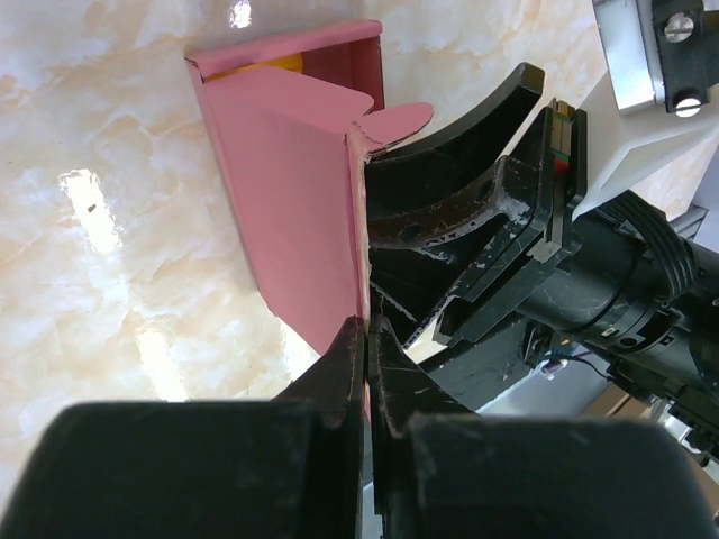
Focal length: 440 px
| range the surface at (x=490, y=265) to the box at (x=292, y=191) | 7.3 cm. |
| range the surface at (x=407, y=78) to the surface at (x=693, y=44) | 15.8 cm. |
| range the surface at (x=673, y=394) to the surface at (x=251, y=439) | 24.3 cm. |
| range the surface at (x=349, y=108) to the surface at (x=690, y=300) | 14.6 cm. |
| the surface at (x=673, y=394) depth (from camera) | 21.0 cm. |
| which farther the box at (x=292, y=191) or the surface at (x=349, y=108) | The box at (x=292, y=191). |
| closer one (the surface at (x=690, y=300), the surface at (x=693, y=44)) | The surface at (x=693, y=44). |
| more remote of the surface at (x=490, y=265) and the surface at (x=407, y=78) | The surface at (x=407, y=78). |
